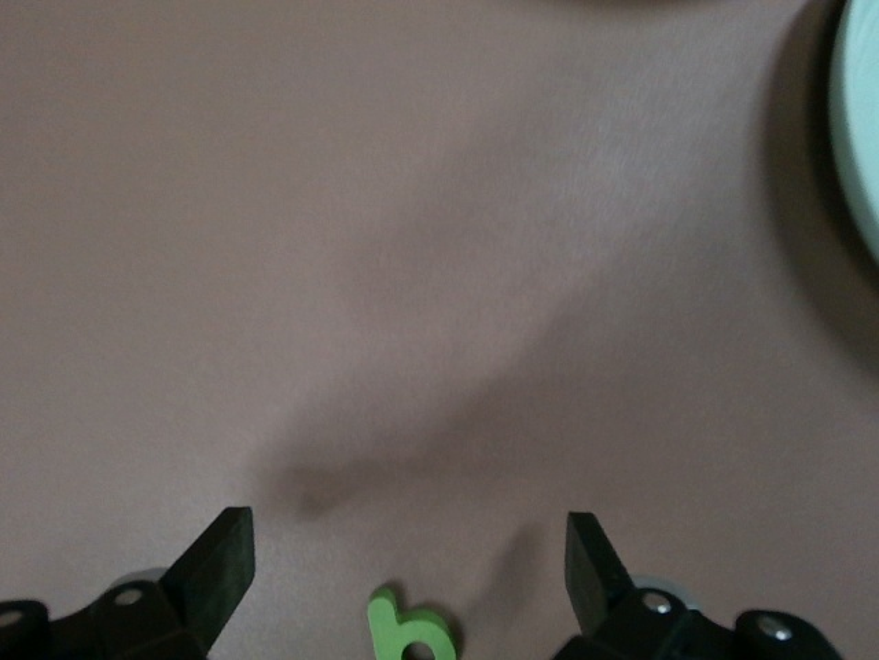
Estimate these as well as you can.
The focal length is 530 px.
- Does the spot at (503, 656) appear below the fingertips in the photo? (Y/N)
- Y.
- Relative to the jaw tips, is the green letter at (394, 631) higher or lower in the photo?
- The green letter at (394, 631) is lower in the photo.
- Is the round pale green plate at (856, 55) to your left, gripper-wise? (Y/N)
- N
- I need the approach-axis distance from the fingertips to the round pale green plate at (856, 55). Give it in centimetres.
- 1.4 centimetres along the approach axis.
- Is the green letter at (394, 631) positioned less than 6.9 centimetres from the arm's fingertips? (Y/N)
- Y
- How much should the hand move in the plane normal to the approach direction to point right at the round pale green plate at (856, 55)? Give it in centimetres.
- The gripper should go 13.9 centimetres right and 14.9 centimetres up.
